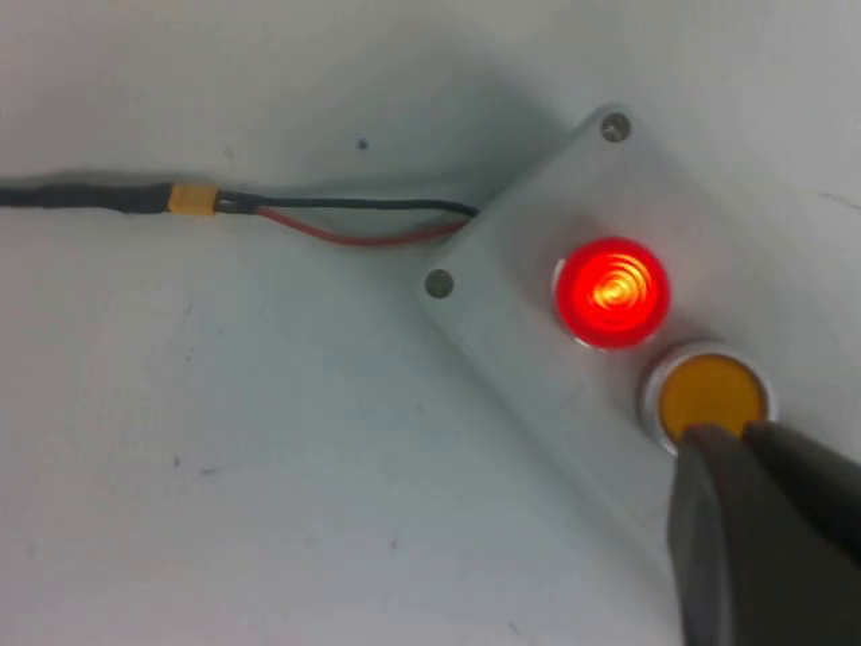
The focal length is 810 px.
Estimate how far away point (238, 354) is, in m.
0.289
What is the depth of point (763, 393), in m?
0.197
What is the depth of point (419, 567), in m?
0.281
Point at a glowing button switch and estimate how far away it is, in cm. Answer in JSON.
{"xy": [615, 291], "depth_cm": 19.4}
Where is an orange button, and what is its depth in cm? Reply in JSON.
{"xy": [706, 390], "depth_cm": 19.7}
